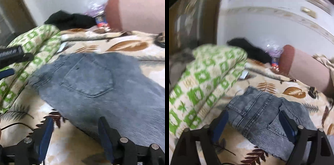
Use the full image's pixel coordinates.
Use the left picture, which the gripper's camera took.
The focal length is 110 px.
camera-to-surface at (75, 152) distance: 189 millimeters
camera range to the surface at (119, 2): 464 millimeters
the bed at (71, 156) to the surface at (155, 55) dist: 402 millimeters
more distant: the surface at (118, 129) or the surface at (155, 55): The surface at (155, 55)
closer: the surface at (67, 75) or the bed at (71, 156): The bed at (71, 156)
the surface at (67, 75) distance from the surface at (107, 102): 125 millimeters
